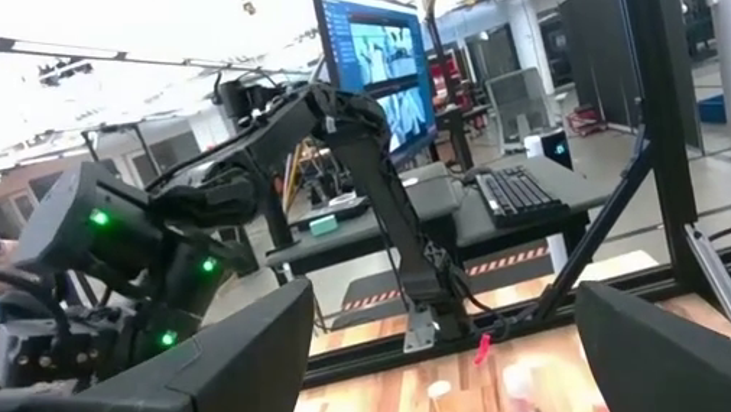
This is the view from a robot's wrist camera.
Q: Is the spot at [114, 126] in front of the spot at [289, 198], as seen from the camera? Reply YES or NO.
A: NO
Q: Between the spot at [643, 217] and the spot at [109, 7], what's the distance?
A: Between the spot at [643, 217] and the spot at [109, 7], the distance is 4.33 m.
Q: which is deeper the spot at [669, 404] or the spot at [103, 48]
A: Comparing the spot at [103, 48] and the spot at [669, 404], the more distant object is the spot at [103, 48].
